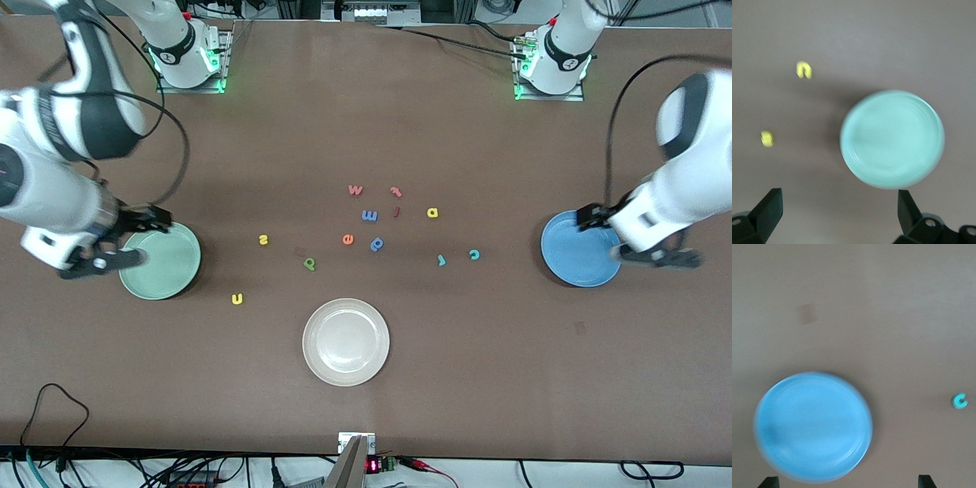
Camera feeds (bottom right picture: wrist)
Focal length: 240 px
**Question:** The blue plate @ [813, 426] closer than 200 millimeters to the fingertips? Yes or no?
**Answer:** no

